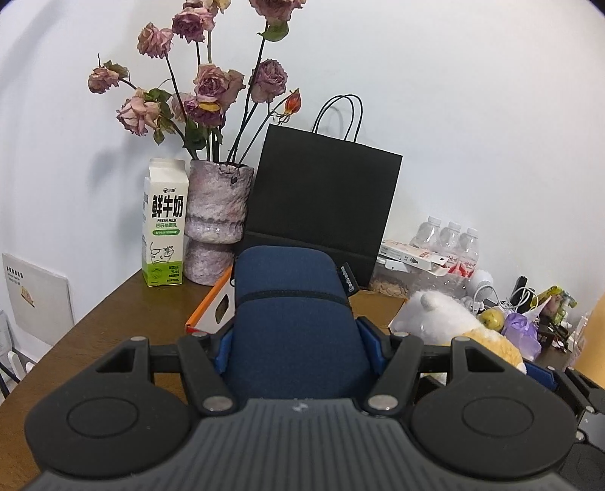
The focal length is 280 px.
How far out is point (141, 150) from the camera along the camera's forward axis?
556mm

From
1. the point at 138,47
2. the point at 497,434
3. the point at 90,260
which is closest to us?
the point at 497,434

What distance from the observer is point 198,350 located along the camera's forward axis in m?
0.087

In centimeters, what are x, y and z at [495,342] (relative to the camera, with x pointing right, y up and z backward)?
(13.0, -6.0, -14.8)

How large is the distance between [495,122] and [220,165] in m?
0.677

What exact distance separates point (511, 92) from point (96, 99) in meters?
1.107

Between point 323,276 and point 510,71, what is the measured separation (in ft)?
2.766

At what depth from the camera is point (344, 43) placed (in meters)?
0.498

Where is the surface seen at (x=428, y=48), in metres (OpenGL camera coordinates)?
(0.308, 0.491, -0.494)

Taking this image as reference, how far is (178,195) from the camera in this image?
453 mm

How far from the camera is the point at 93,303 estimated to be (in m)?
0.667

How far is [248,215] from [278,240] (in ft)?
0.234

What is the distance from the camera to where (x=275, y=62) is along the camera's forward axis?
363 millimetres

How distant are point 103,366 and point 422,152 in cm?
66.6

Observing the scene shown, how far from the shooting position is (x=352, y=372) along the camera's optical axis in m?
0.102

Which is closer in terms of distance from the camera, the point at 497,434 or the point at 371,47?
the point at 497,434

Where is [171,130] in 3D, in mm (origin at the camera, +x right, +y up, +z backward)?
(-221, 208, -414)

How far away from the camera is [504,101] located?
52.5 centimetres

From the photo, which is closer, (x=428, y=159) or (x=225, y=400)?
(x=225, y=400)

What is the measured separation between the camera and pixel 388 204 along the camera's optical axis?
0.488 m

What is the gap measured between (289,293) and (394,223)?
0.544 m

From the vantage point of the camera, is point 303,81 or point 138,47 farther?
point 303,81

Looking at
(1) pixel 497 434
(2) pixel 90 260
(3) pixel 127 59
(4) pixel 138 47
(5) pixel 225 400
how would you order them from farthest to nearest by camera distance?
(2) pixel 90 260 > (3) pixel 127 59 > (4) pixel 138 47 > (5) pixel 225 400 > (1) pixel 497 434
